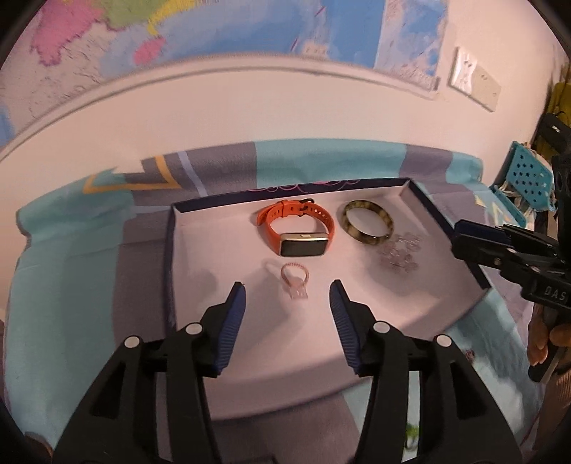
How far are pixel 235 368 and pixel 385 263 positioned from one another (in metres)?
0.166

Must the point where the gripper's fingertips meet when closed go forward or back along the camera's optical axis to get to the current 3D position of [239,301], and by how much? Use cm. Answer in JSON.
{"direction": "back", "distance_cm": 2.6}

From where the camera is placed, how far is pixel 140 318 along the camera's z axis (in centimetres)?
14.1

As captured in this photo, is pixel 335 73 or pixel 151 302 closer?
pixel 151 302

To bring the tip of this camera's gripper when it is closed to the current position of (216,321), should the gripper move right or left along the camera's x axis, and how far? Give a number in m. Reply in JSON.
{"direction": "left", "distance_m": 0.029}

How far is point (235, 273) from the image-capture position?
180 millimetres

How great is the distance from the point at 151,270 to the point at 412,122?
0.425m

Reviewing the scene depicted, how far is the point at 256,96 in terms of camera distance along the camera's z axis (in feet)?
0.716

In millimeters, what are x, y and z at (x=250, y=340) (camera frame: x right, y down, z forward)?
(-26, 80, 145)

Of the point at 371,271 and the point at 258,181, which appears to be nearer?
the point at 371,271

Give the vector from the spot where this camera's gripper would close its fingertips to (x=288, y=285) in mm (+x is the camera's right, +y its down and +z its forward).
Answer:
(2, 11, 48)

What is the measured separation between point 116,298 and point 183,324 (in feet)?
0.263

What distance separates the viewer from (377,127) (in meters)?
0.293

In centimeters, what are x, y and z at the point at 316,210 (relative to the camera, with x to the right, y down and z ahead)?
(3.1, -2.1, 22.5)

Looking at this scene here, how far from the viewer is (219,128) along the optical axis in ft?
0.764

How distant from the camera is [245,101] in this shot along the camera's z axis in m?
0.220

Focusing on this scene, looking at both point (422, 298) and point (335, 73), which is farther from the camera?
point (335, 73)

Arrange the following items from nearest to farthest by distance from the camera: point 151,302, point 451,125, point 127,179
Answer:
point 151,302 < point 127,179 < point 451,125

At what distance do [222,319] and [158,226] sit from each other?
16.8 centimetres

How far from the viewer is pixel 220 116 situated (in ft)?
0.732

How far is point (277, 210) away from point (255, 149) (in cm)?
9.0

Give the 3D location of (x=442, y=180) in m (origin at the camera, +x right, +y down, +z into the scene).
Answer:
(0.343, -0.111, 0.384)

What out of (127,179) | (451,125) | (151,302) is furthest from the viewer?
(451,125)

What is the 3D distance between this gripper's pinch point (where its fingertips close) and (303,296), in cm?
4.9

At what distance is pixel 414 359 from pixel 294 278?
0.129m

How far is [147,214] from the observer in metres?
0.213

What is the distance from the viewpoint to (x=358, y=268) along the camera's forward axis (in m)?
0.197
